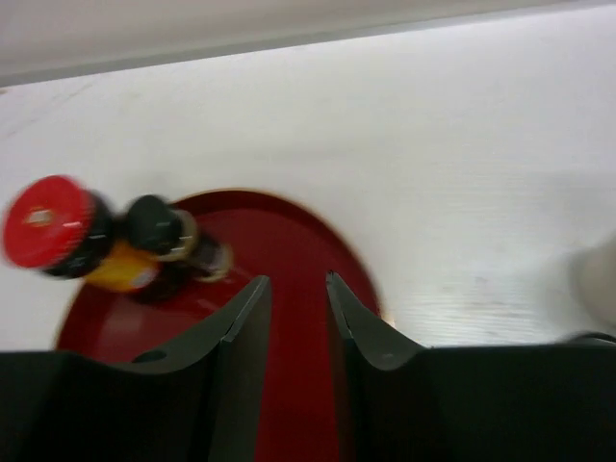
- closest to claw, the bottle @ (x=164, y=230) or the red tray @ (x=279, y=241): bottle
